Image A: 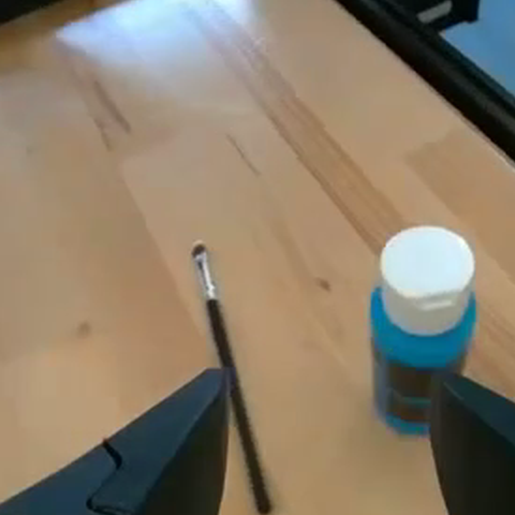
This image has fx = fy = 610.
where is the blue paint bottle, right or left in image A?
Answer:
Right.
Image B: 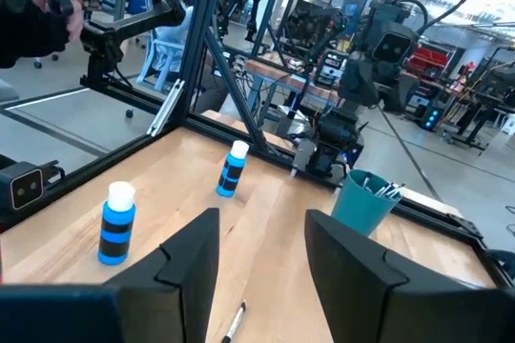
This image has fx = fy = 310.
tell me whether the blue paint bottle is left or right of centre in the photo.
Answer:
Left.
